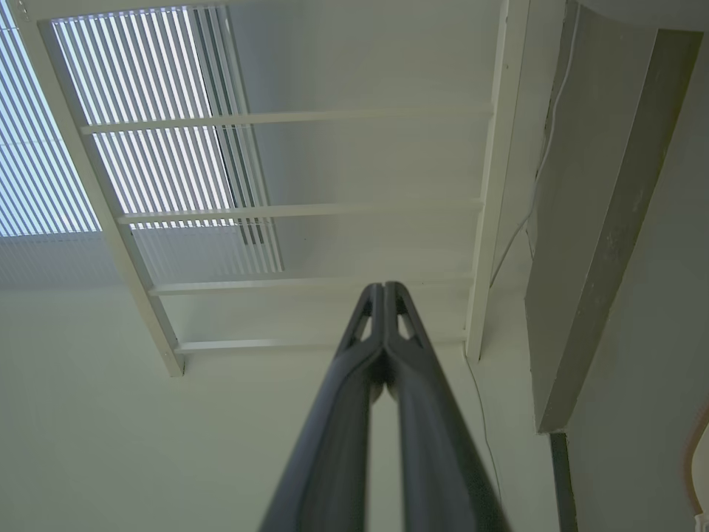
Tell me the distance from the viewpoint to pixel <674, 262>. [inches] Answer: approx. 21.4 in
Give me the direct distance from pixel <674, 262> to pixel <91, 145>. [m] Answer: approx. 1.080 m
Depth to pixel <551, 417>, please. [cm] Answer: approx. 90.2 cm
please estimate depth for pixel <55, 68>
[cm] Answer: approx. 66.0 cm
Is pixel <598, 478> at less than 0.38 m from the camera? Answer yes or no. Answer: no
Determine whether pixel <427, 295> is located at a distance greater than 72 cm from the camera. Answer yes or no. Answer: yes
